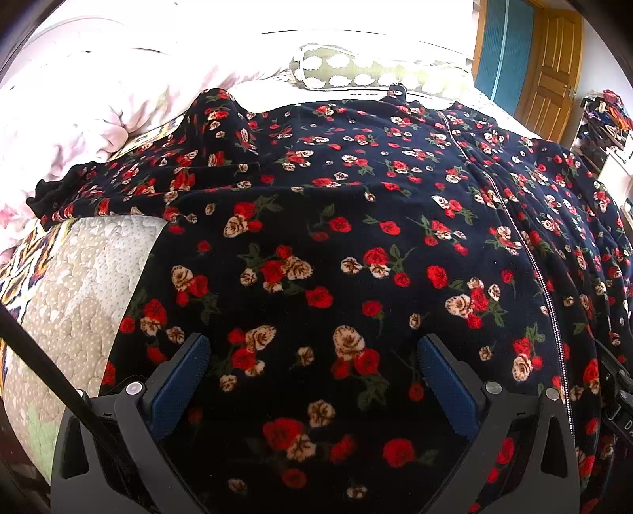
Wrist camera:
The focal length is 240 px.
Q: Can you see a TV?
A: no
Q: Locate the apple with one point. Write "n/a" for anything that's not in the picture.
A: n/a
